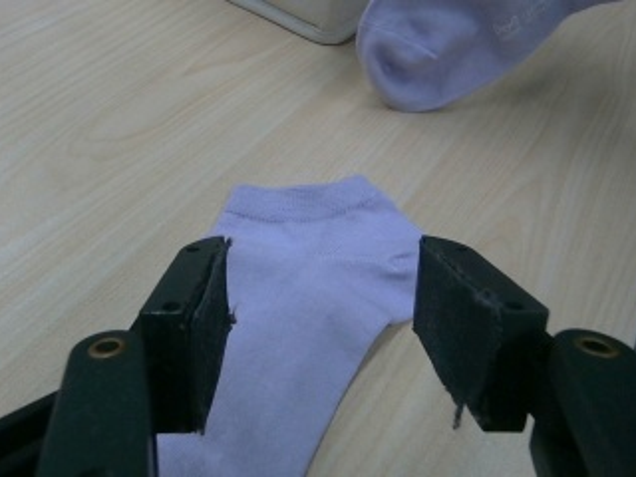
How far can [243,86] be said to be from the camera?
0.25 m

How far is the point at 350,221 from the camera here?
7.84 inches

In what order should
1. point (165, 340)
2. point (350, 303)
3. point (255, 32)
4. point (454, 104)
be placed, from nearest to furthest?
point (165, 340) → point (350, 303) → point (454, 104) → point (255, 32)

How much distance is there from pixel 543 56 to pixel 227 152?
8.64 inches

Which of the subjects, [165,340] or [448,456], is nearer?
[165,340]

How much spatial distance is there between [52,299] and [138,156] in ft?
0.27

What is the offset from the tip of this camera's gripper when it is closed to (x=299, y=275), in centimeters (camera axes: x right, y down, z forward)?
(-1.0, 0.8, 6.8)

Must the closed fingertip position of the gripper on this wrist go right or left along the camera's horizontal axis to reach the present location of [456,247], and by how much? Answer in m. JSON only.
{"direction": "right", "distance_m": 0.029}

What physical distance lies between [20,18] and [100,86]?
0.303 ft

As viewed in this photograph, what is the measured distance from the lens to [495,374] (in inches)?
2.97

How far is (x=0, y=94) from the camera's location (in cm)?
22.5

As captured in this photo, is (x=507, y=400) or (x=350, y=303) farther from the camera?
(x=350, y=303)

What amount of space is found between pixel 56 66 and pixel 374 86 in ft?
0.61

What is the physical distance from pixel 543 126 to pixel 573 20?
0.415 feet

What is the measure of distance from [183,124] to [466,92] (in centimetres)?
15.8

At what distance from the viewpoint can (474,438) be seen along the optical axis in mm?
155

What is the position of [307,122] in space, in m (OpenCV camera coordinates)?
(-0.006, -0.064, 0.236)

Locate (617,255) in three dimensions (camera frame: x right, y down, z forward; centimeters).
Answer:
(13.7, 0.8, 20.6)

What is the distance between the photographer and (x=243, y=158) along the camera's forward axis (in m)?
0.22

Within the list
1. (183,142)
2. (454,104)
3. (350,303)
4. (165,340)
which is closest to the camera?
(165,340)

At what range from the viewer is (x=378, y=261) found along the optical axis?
189mm

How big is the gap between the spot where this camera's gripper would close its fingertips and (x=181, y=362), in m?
0.05

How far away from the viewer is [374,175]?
0.22m

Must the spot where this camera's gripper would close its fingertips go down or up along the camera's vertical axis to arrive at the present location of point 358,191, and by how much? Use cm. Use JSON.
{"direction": "up", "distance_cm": 3.0}

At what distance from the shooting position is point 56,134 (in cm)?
21.3

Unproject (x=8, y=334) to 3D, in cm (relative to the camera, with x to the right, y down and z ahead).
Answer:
(-11.8, 3.7, 15.6)

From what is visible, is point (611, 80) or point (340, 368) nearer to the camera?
point (340, 368)
